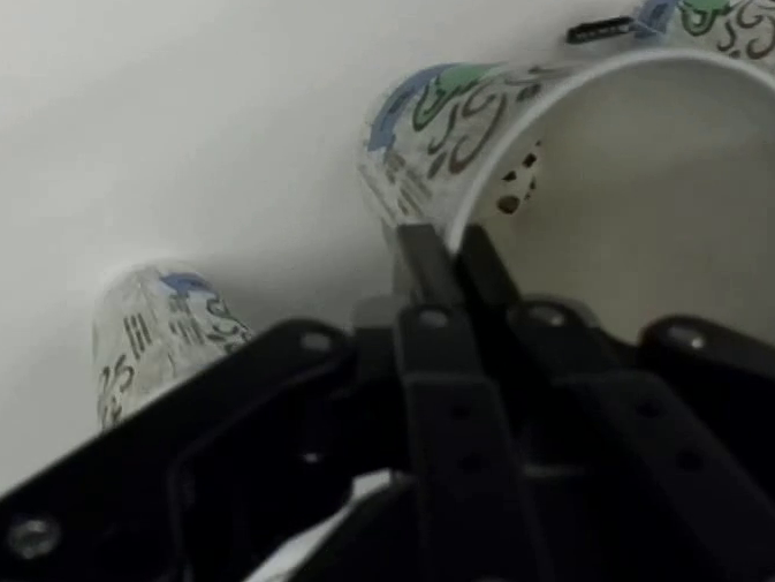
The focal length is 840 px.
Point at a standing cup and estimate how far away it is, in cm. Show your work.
Position in the image: (160, 338)
Edge pixels: (94, 366), (214, 290)
Size in the image = √((214 - 94)² + (366 - 290)²) = 142 px
True size ≈ 6.0 cm
Depth = focal length · true size / size in the image = 840 · 6.0 / 142 = 35.5 cm
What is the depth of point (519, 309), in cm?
13.1
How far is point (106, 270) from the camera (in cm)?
38.7
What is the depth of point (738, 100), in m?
0.187
